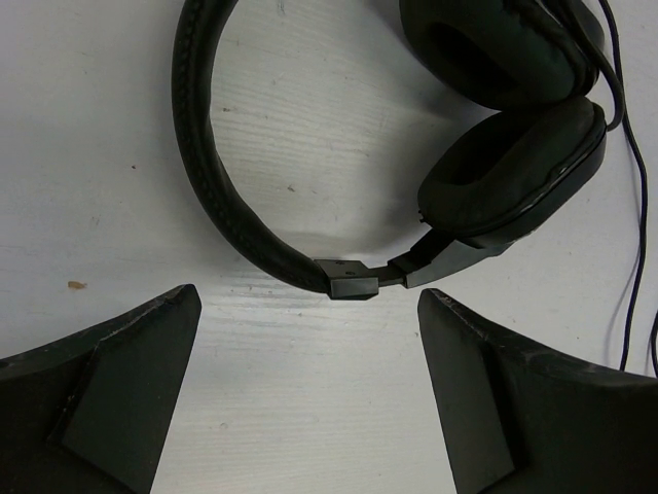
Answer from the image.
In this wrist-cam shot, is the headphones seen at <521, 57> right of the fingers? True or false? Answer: True
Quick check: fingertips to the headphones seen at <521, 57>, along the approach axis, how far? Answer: 7.7 centimetres
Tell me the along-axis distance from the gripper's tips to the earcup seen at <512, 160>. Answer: 5.4 centimetres
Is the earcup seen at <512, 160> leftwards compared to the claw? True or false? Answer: False
